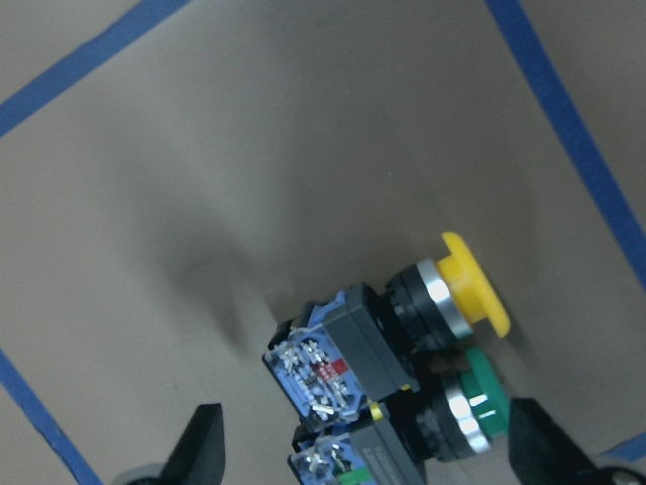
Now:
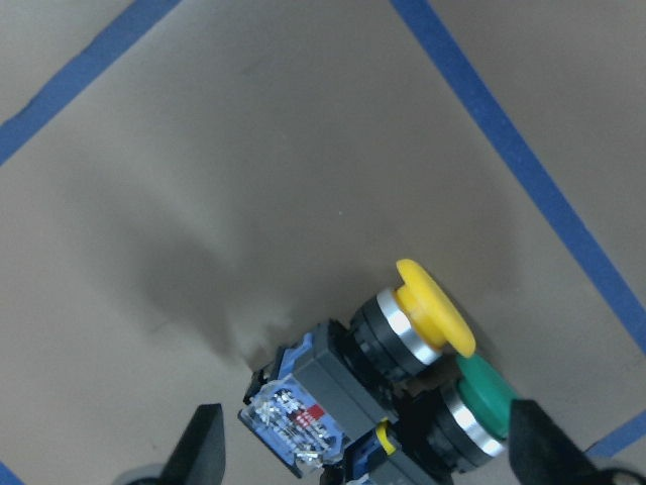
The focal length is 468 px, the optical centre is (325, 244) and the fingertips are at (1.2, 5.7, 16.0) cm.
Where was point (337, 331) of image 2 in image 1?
[369, 293]
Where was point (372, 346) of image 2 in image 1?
[407, 309]
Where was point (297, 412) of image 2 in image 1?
[320, 364]
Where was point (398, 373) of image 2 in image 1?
[428, 340]
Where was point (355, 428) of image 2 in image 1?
[376, 390]
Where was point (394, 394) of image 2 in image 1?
[415, 366]
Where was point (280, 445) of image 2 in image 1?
[298, 394]
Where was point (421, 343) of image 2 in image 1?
[457, 314]
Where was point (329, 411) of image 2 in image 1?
[353, 368]
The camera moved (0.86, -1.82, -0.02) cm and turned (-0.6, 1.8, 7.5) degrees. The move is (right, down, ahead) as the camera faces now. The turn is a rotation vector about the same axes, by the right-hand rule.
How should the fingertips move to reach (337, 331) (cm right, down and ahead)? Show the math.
Same point in image 1: (369, 293)
Lens distortion: small
Without the rotation = (369, 293) rotated by (0.6, -1.8, -7.5) degrees = (360, 283)
Shift in y = 283 - 331 = -48 px
Pixels from centre = 283 - 244 = 39 px
Depth = (focal length * move down - pixels from centre * move ahead) / shift = (468 * (-1.82) - 39 * (-0.02)) / (-48) = (-851.76 - (-0.78)) / (-48) = -850.98 / (-48) = 17.7 cm
Right of the camera = (x - centre x) * depth / focal length = (337 - 325) * 17.7 / 468 = 0.5 cm
Down from the camera = (y - centre y) * depth / focal length = (331 - 244) * 17.7 / 468 = 3.3 cm
From the fingertips = (right, down, depth) - fingertips = (0.5, 3.3, 17.7) - (1.2, 5.7, 16.0) = (-0.7, -2.4, 1.7) cm
Between the fingers? no
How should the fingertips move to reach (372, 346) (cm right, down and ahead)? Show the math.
Same point in image 1: (407, 309)
Lens distortion: small
Without the rotation = (407, 309) rotated by (0.6, -1.8, -7.5) degrees = (399, 293)
Shift in y = 293 - 346 = -53 px
Pixels from centre = 293 - 244 = 49 px
Depth = (focal length * move down - pixels from centre * move ahead) / shift = (468 * (-1.82) - 49 * (-0.02)) / (-53) = (-851.76 - (-0.98)) / (-53) = -850.78 / (-53) = 16.1 cm
Right of the camera = (x - centre x) * depth / focal length = (372 - 325) * 16.1 / 468 = 1.6 cm
Down from the camera = (y - centre y) * depth / focal length = (346 - 244) * 16.1 / 468 = 3.5 cm
From the fingertips = (right, down, depth) - fingertips = (1.6, 3.5, 16.1) - (1.2, 5.7, 16.0) = (0.4, -2.2, 0.1) cm
Between the fingers? no
